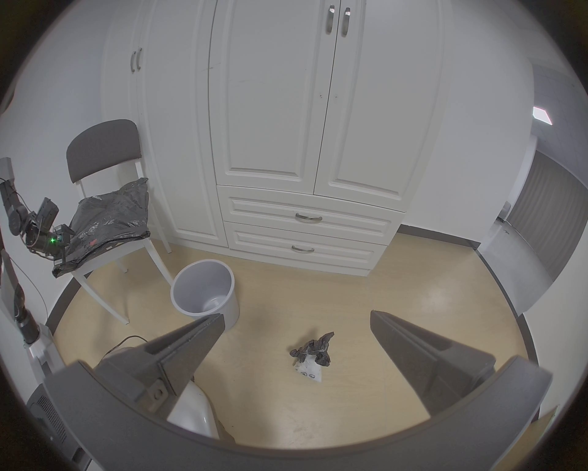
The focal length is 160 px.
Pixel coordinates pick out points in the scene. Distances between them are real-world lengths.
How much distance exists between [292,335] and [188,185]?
791mm

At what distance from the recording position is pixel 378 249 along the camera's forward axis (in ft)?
2.322

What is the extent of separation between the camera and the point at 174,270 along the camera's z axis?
2.476 feet

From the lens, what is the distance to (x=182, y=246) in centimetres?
90.1

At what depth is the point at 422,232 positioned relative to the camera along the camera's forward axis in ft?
4.023

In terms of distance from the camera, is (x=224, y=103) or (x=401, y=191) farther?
(x=401, y=191)

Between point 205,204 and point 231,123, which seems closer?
point 231,123

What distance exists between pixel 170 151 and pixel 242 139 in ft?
1.127

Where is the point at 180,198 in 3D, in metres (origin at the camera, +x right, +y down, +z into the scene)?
(-0.551, -0.184, 0.661)

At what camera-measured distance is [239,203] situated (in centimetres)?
64.5

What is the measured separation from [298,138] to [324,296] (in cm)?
68.9

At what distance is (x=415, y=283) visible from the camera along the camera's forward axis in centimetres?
84.5

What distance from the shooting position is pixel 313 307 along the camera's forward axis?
70.2cm

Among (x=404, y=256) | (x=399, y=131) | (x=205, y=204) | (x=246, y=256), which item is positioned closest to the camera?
(x=399, y=131)

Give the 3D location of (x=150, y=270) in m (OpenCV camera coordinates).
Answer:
(-0.837, 0.199, 0.718)

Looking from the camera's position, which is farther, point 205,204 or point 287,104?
point 205,204

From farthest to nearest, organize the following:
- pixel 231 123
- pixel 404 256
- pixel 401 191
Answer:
pixel 404 256 → pixel 401 191 → pixel 231 123

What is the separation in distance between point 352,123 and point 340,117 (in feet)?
0.138

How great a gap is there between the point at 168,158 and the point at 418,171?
1002 millimetres

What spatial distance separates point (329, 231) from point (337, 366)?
0.554 metres

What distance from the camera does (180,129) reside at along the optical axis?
1.496ft

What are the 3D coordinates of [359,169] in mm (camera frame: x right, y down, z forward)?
(227, -231, 501)

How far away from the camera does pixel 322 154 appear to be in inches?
19.24
